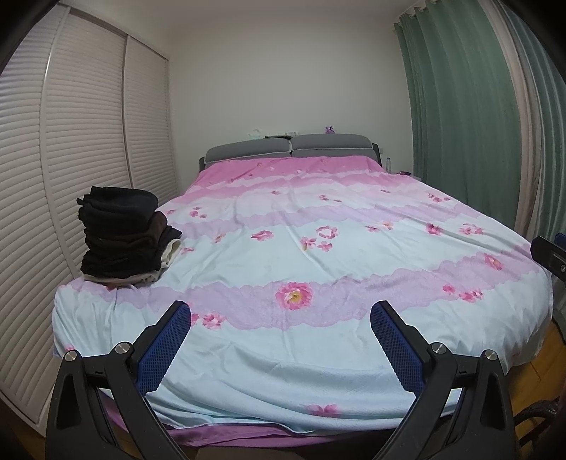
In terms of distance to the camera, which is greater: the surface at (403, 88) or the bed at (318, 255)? the surface at (403, 88)
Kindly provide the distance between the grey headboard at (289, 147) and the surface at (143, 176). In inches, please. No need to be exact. 58 in
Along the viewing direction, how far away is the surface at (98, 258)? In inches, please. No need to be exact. 18 in
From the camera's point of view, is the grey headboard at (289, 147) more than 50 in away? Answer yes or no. yes
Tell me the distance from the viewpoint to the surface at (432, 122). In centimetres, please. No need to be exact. 163 cm
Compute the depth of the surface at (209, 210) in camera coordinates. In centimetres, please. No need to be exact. 93 cm
